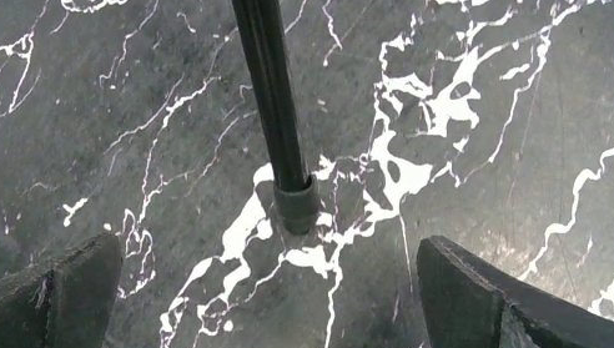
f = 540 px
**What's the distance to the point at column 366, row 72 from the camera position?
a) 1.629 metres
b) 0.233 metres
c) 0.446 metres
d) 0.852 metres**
b

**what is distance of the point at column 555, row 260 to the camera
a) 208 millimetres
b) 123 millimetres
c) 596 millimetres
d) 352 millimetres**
a

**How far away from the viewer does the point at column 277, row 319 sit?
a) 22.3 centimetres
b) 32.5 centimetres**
a

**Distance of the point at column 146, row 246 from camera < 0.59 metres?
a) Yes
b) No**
a

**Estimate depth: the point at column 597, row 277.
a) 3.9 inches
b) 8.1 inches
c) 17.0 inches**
b

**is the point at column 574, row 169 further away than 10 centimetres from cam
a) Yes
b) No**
a

